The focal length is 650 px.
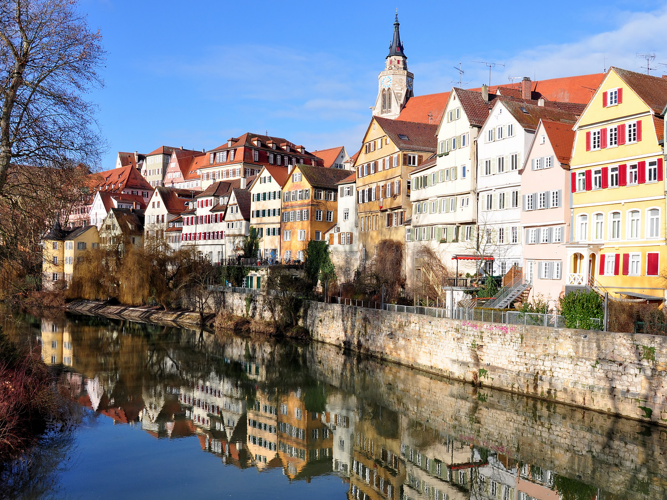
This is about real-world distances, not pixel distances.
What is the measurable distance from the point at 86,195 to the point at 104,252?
42503 millimetres

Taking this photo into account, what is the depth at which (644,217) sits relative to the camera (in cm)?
2491

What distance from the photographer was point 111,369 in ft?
99.4

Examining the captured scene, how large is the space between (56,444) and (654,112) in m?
23.6

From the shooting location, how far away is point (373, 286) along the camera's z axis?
40.7 m

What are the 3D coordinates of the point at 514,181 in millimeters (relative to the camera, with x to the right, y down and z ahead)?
(9023, -3422, 32054)

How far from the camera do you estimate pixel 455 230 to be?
36673 mm

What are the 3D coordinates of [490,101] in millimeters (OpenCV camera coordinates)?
(9536, -9028, 39080)

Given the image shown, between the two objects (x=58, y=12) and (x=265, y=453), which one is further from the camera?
(x=265, y=453)

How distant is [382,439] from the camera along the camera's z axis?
20593 mm

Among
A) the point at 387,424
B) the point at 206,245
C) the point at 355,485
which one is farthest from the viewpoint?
the point at 206,245

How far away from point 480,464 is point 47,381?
1321 centimetres

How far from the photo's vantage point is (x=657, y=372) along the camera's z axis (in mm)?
18829

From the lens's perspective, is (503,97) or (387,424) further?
(503,97)

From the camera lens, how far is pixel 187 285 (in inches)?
1965

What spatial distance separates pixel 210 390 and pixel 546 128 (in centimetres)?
1920

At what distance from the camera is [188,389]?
1065 inches

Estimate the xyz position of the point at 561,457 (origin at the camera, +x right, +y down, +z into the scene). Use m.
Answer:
(6.30, 5.75, 17.82)

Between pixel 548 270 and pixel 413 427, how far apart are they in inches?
441

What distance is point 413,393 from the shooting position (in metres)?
25.5

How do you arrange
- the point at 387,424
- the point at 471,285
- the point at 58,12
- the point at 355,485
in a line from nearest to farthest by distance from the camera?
the point at 58,12 → the point at 355,485 → the point at 387,424 → the point at 471,285

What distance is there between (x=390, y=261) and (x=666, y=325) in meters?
22.3

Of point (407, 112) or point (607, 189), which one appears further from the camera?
point (407, 112)
